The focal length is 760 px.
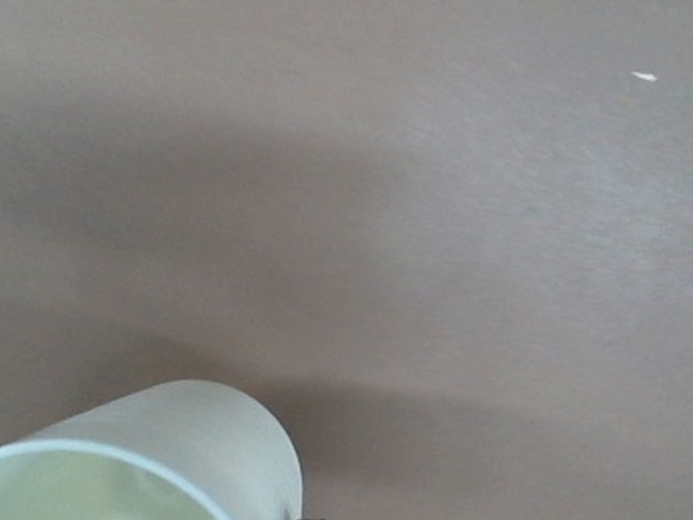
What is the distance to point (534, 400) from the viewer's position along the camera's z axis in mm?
239

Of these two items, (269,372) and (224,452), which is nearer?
(224,452)

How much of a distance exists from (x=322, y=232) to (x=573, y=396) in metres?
0.095

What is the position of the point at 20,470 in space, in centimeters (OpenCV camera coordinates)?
(-7.3, 4.7, 16.6)

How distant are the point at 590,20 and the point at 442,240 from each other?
7.9 cm

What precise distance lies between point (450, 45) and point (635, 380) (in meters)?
0.119

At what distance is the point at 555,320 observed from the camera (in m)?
0.236

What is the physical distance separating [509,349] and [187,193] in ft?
0.367

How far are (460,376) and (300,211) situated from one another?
0.238 feet

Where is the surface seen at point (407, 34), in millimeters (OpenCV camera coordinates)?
(18, -68, 229)

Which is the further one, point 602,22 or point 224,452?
point 602,22

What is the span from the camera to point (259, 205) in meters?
0.235

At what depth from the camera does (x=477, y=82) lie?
0.754ft

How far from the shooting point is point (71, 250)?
23.7cm

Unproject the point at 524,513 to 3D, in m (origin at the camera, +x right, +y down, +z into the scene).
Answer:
(0.058, 0.082, 0.242)

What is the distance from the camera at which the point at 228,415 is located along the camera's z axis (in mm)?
171

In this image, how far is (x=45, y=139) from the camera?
234 millimetres

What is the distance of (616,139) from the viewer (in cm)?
23.1

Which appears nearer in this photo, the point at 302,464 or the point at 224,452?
the point at 224,452

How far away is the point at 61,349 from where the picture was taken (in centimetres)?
24.0

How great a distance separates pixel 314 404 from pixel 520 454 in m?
0.068
